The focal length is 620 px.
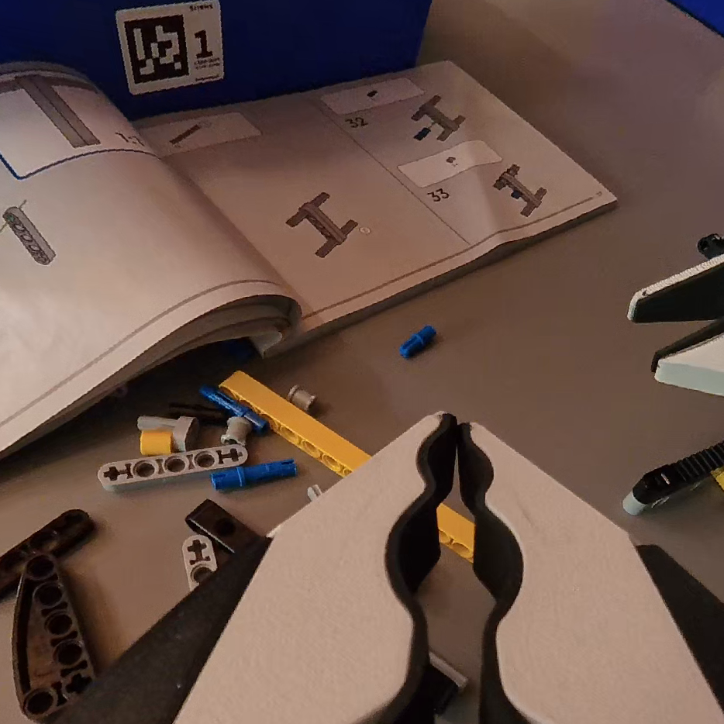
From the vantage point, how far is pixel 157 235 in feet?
0.684

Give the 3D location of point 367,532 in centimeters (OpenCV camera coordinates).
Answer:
(0.2, 2.7, 9.5)

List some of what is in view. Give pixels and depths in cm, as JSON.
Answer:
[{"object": "light grey beam", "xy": [170, 466], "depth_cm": 19.1}, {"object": "grey table", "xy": [569, 105], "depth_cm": 37.0}, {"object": "open instruction booklet", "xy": [46, 266], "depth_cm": 20.5}, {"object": "long yellow beam", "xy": [303, 436], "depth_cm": 19.5}]

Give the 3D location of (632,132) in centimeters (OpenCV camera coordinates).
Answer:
(15.6, -12.4, 36.2)

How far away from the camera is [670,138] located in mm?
364

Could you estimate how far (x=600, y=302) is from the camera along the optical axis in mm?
264

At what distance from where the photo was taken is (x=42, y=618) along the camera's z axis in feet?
0.502

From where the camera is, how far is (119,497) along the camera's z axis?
18.4 centimetres

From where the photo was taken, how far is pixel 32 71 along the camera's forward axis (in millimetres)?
254

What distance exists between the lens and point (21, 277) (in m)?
0.204

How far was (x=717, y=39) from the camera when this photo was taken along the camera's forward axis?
1.534 feet
